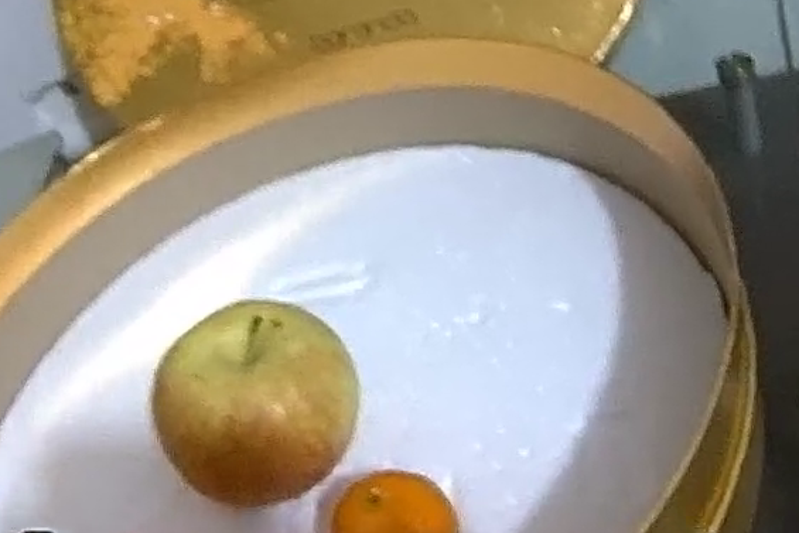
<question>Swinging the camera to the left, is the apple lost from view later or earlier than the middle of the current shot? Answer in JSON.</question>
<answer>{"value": "later"}</answer>
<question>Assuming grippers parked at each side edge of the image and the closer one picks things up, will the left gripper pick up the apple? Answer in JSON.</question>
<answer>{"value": "yes"}</answer>
